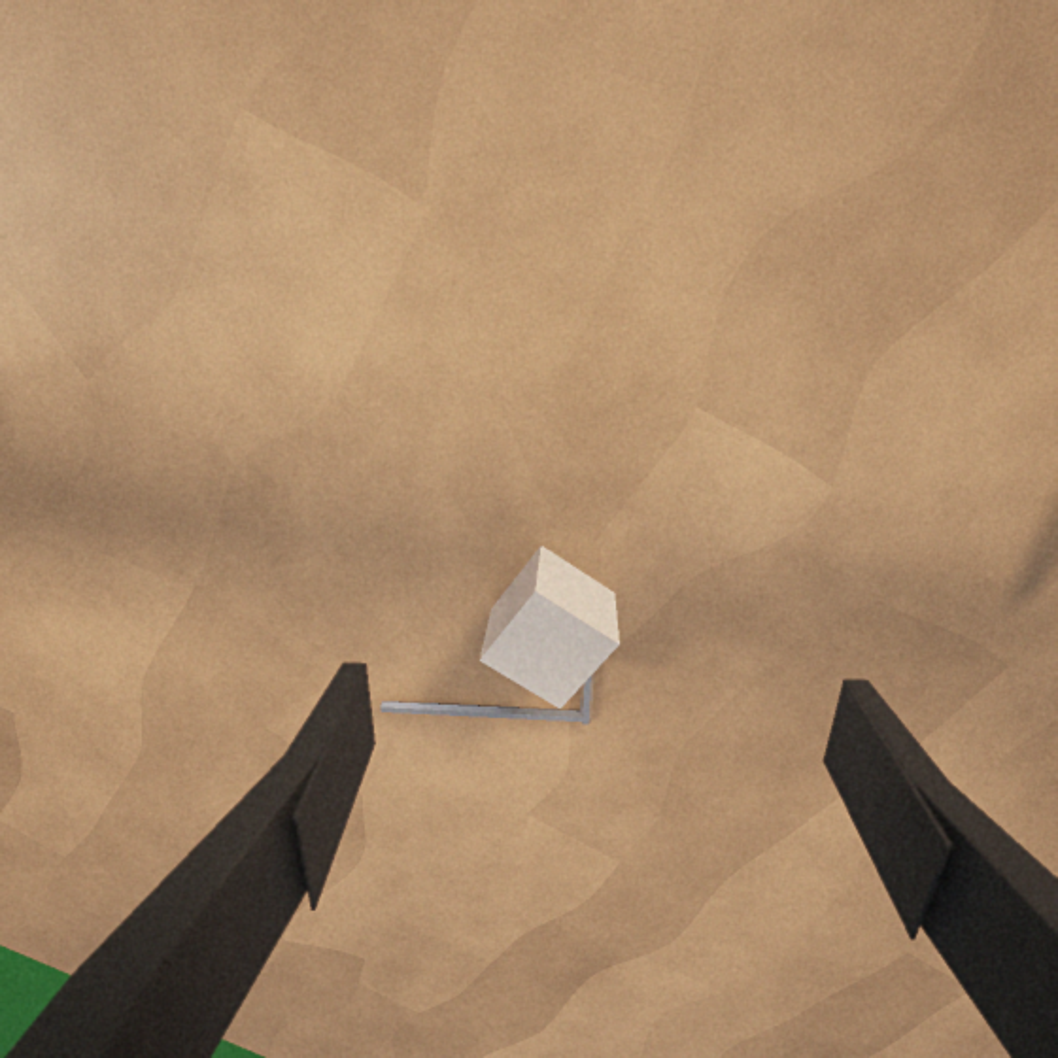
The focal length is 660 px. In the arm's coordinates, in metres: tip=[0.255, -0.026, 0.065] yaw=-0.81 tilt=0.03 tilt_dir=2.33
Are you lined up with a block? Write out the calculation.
Block: at (550, 628)
Where the gripper would land: (590, 507)
Error right in the picture ≈ -0.012 m
Error up in the picture ≈ -0.029 m
Picture right, in the arm's axes = (cos(yaw), sin(yaw)) = (cos(-0.81), sin(-0.81)) = (0.689, -0.724)
Picture up, in the arm's axes = (-sin(yaw), cos(yaw)) = (0.724, 0.689)
Move = error right × picture right + error up × picture up = -0.012 × (0.689, -0.724) + (-0.029) × (0.724, 0.689) = (-0.029, -0.011) m
Goal = tip + move = (0.255, -0.026) + (-0.029, -0.011) = (0.226, -0.037) m
Distance to move = √((-0.029)² + (-0.011)²) = 0.031 m
Lined up (within 0.02 m)? 0.031 ≥ 0.02, so no
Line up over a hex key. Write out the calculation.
Hex key: at (501, 711)
Where the gripper would land: (590, 507)
Error right in the picture ≈ -0.032 m
Error up in the picture ≈ -0.088 m
Picture right, in the arm's axes = (cos(yaw), sin(yaw)) = (cos(-0.81), sin(-0.81)) = (0.689, -0.724)
Picture up, in the arm's axes = (-sin(yaw), cos(yaw)) = (0.724, 0.689)
Move = error right × picture right + error up × picture up = -0.032 × (0.689, -0.724) + (-0.088) × (0.724, 0.689) = (-0.086, -0.037) m
Goal = tip + move = (0.255, -0.026) + (-0.086, -0.037) = (0.169, -0.063) m
Distance to move = √((-0.086)² + (-0.037)²) = 0.094 m
Lined up already (within 0.02 m)? 0.094 ≥ 0.02, so no
